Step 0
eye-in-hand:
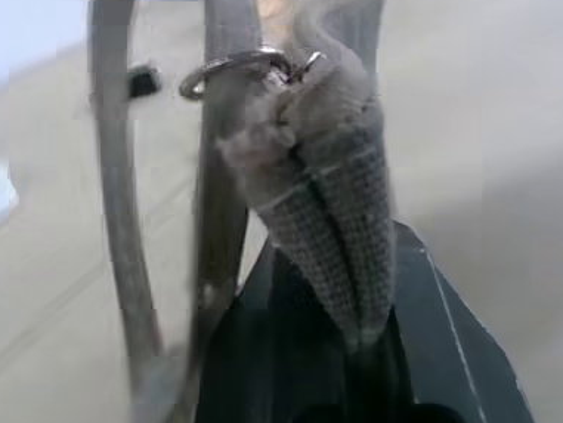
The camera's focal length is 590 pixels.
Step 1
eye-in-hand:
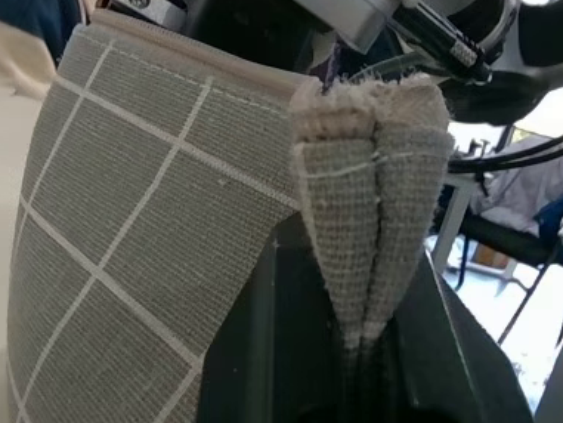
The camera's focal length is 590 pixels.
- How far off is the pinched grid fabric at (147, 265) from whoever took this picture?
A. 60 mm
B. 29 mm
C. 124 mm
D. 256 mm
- C
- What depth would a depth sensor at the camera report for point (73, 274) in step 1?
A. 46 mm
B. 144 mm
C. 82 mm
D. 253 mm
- B
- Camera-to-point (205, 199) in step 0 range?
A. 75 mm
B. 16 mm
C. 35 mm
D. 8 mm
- A
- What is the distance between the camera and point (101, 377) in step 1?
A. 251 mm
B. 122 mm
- B
